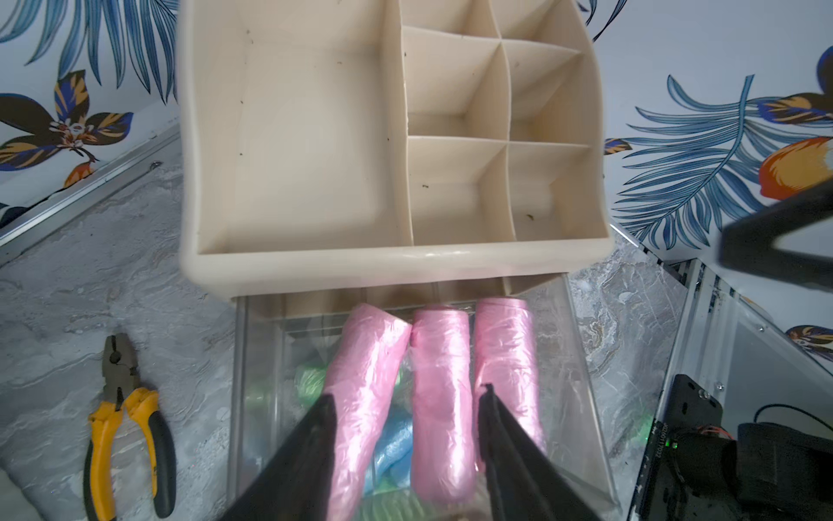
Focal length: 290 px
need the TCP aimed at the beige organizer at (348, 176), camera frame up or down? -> up
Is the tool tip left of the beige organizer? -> no
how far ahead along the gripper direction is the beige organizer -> 9.7 centimeters
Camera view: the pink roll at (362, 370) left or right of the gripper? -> left
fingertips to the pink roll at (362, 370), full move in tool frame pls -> 2.6 centimeters to the left, 4.2 centimeters down, 5.3 centimeters forward
